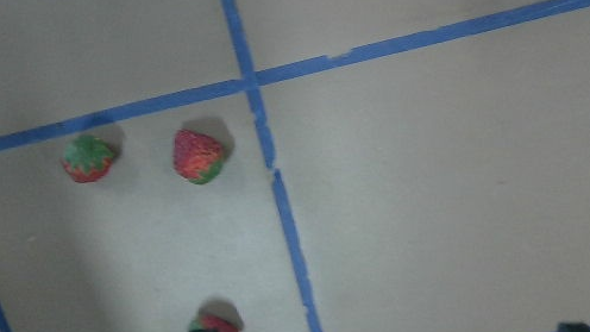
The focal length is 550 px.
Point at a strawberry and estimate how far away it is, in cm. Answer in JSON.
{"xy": [200, 155], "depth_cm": 35.6}
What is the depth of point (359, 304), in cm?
40.7
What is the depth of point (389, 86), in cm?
36.7
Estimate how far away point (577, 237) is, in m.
0.39
